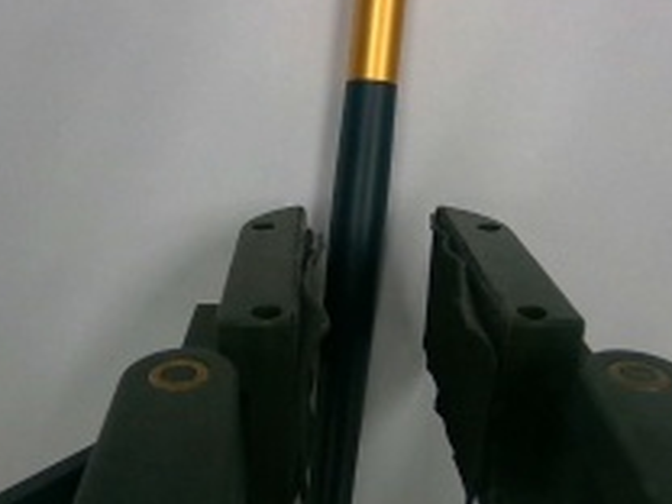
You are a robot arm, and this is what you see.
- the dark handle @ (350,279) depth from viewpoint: 3.9 inches
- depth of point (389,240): 4.4 inches
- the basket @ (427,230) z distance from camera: no basket in this image
